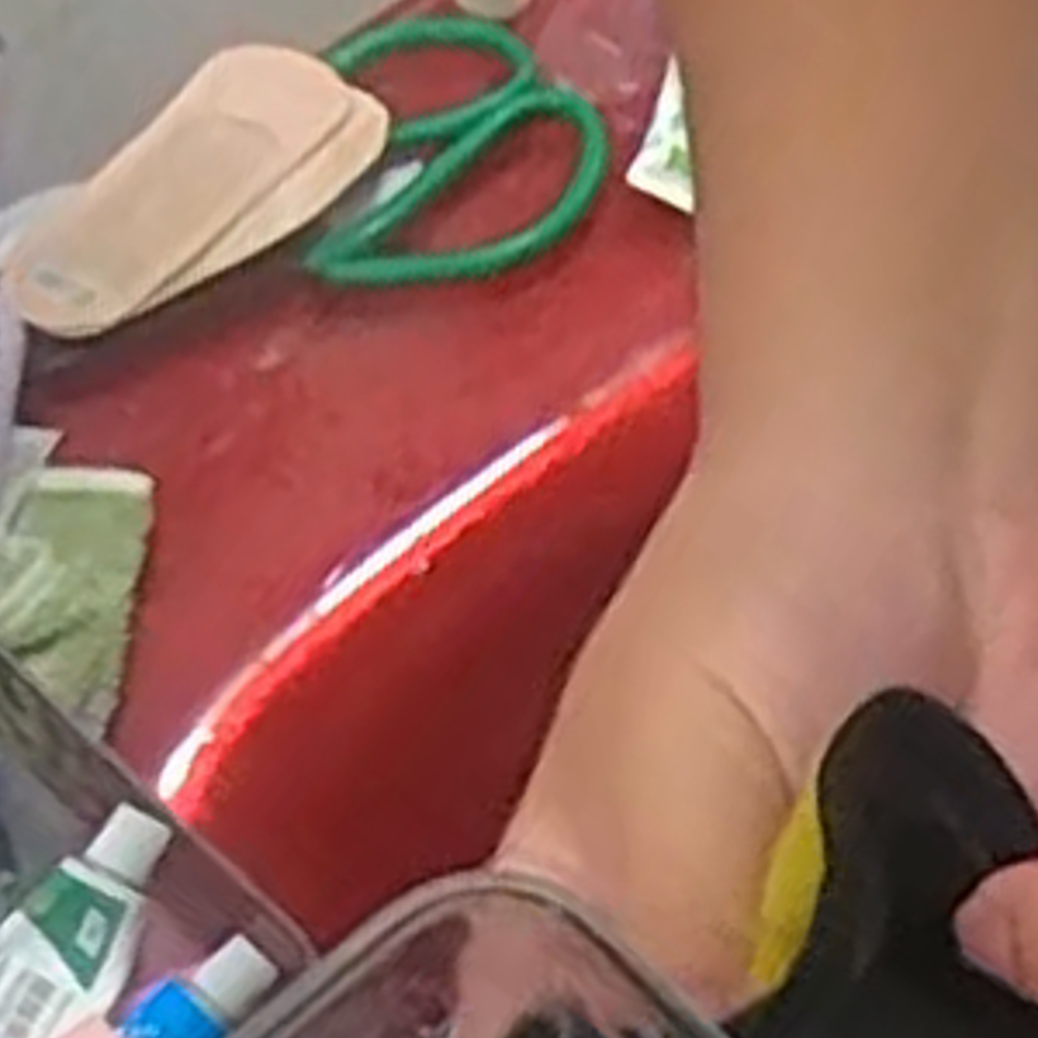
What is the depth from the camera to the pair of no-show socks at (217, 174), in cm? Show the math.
Edges: (39, 333), (335, 70)
True size across the line of sight ≈ 12.2 cm
Apparent size = √((335 − 39)² + (333 − 70)²) = 396 px
Focal length ≈ 2130 px
Depth = focal length × true size / apparent size = 2130 × 12.2 / 396 = 65.6 cm
